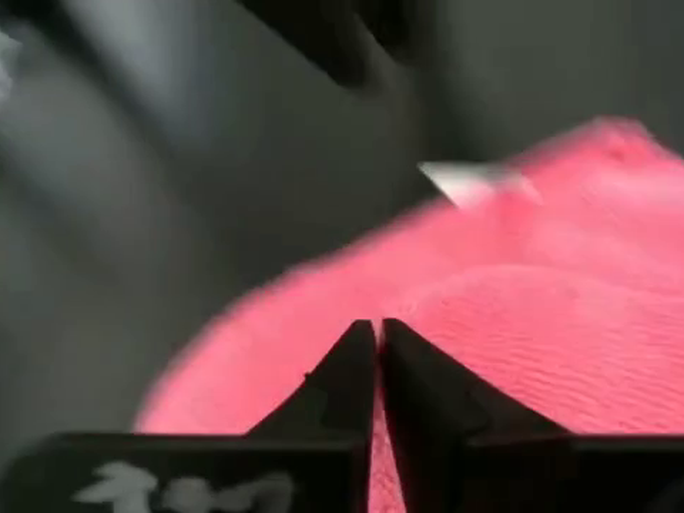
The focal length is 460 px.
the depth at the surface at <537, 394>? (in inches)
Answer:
Somewhere near 5.6 inches.
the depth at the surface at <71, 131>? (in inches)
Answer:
Somewhere near 12.6 inches.
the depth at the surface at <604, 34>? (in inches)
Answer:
Somewhere near 8.0 inches.
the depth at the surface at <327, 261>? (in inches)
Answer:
Somewhere near 8.0 inches.
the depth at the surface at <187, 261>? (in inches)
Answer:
Somewhere near 9.1 inches.
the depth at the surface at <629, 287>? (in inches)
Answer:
Somewhere near 6.0 inches.
